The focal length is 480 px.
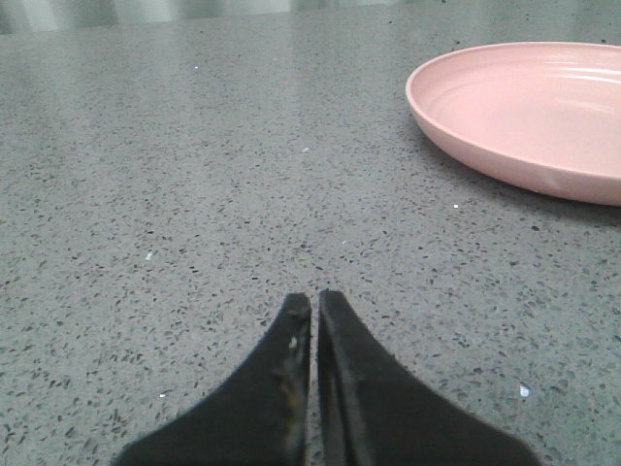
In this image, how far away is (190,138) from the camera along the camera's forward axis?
0.31 metres

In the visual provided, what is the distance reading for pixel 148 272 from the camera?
7.94 inches

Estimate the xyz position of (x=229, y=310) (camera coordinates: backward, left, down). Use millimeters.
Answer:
(-182, 31, 37)

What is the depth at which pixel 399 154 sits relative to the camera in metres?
0.28

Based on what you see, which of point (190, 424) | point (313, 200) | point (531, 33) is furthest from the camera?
point (531, 33)

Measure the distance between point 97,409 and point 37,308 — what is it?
60 millimetres

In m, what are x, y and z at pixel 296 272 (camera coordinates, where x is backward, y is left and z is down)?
(-0.198, 0.006, 0.024)

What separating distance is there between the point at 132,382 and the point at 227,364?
0.03 m

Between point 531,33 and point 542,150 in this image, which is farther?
point 531,33

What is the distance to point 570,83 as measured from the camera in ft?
1.08

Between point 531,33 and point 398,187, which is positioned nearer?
point 398,187

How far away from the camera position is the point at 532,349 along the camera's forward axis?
0.526 ft

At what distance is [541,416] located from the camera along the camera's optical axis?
141 millimetres

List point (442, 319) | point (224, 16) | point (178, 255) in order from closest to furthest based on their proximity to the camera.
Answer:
point (442, 319) → point (178, 255) → point (224, 16)

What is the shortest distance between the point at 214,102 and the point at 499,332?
0.876 ft

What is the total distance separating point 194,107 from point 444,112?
0.585 feet

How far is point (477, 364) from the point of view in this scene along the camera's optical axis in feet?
0.51

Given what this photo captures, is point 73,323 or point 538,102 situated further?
point 538,102

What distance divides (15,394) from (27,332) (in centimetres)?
2.7

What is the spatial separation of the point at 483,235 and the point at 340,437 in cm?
16.2

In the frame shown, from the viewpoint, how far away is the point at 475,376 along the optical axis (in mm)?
153

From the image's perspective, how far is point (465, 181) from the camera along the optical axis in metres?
0.25

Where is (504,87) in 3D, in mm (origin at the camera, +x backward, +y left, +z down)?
(-331, -133, -86)
